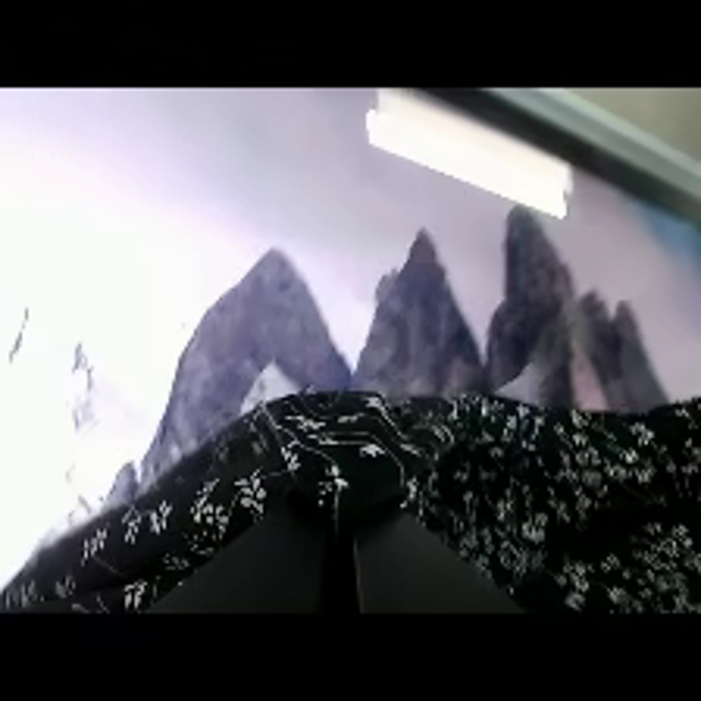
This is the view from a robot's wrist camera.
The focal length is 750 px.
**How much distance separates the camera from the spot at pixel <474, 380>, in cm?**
approx. 60.5 cm

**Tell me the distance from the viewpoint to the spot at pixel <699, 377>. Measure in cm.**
approx. 77.3 cm

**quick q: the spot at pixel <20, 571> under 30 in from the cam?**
yes

